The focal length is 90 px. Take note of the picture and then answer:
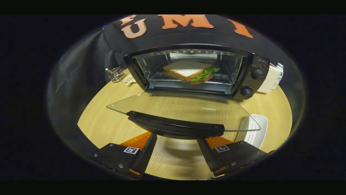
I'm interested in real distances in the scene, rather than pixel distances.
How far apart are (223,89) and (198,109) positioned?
0.352 ft

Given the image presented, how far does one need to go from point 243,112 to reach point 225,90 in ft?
0.33

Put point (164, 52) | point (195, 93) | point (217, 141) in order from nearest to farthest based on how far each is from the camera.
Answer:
point (217, 141) < point (164, 52) < point (195, 93)

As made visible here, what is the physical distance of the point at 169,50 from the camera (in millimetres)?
187

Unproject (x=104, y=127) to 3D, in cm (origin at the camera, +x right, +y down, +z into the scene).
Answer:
(-30.9, 12.9, 27.9)

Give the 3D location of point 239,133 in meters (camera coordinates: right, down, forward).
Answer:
(0.163, 0.093, 0.166)

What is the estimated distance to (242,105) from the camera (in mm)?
223

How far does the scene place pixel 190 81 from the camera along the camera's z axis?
22.4 cm

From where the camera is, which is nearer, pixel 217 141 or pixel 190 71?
pixel 217 141

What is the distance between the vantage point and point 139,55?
214 millimetres

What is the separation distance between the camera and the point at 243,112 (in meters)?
0.21

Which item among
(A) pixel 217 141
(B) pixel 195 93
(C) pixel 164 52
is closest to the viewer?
(A) pixel 217 141

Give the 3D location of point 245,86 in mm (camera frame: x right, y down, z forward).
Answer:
(183, -42, 172)

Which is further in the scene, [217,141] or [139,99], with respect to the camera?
[139,99]

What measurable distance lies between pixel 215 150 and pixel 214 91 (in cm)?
22.0

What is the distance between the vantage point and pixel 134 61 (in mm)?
231

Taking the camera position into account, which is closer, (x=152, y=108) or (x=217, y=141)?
(x=217, y=141)

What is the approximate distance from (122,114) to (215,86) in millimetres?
356

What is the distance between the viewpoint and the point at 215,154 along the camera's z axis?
67 millimetres

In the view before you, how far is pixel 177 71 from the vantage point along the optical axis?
24.4 cm

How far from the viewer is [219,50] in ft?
0.48

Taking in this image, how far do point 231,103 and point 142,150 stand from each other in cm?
27.3

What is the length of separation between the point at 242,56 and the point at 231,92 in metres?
0.13
